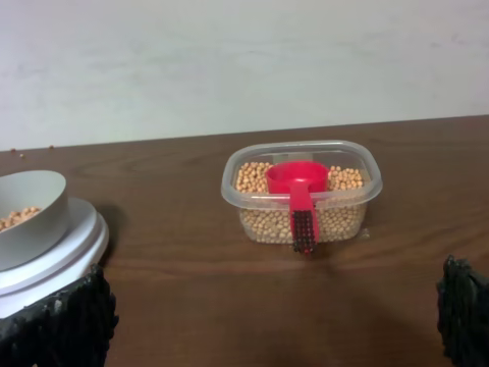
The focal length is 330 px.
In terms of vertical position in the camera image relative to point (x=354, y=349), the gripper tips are further up.
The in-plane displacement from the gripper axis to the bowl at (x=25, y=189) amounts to 265 mm left and 84 mm down.
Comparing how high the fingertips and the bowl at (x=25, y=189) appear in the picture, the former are lower.
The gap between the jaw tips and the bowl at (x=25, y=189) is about 371 mm.
